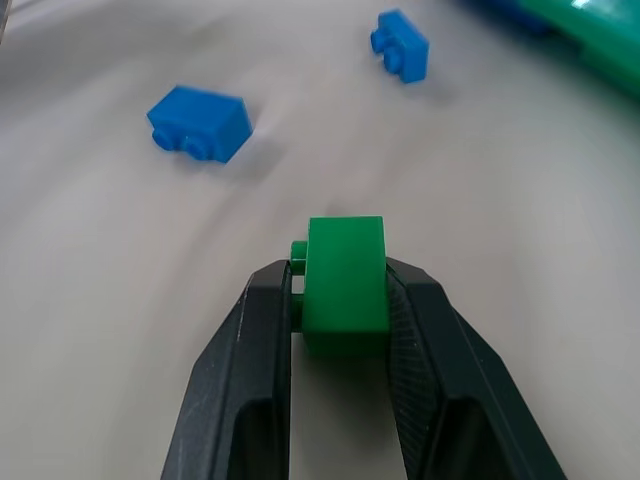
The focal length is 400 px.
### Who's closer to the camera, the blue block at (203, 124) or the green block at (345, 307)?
green block

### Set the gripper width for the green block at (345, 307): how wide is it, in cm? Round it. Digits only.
2

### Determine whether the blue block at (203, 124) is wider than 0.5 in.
yes

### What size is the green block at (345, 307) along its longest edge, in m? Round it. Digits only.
0.03

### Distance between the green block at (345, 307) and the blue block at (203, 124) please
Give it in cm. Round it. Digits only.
9

